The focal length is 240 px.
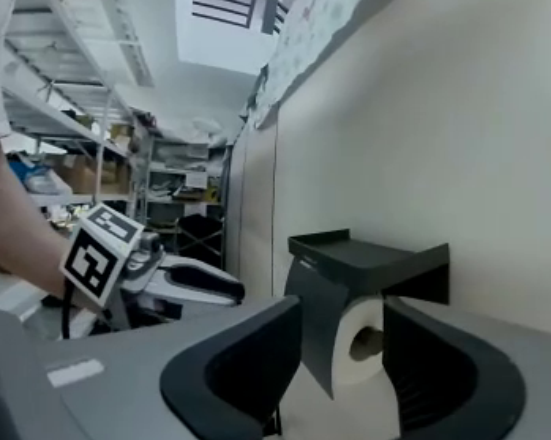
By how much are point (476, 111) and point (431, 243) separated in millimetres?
140

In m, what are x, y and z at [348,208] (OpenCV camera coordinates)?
(0.114, -0.016, 0.367)

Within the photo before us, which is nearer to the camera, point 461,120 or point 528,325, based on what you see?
point 528,325

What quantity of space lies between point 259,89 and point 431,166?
1.246m

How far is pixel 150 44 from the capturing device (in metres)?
2.105

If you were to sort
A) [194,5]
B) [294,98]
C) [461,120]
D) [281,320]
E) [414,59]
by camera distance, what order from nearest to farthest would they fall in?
[281,320], [461,120], [414,59], [294,98], [194,5]

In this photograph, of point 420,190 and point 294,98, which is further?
point 294,98

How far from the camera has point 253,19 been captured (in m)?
2.617

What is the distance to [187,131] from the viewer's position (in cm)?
325.6

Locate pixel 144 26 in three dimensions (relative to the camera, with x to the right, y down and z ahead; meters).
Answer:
(-1.376, -1.739, 1.802)

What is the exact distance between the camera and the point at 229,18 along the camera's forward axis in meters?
2.545

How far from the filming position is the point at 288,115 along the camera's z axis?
2.278 feet

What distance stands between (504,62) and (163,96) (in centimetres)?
398.8

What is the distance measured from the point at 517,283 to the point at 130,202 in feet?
10.049

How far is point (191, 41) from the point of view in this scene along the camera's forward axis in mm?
2275

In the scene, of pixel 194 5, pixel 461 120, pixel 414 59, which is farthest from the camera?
pixel 194 5

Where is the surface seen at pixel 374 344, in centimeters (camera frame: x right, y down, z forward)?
(8.9, 12.4, 20.9)

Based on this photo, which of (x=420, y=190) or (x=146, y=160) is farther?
(x=146, y=160)

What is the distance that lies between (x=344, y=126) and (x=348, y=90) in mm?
67

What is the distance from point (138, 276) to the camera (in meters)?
0.249

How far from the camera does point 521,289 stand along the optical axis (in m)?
0.123

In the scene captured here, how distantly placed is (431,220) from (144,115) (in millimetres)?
3240

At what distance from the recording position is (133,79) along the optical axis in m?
3.111
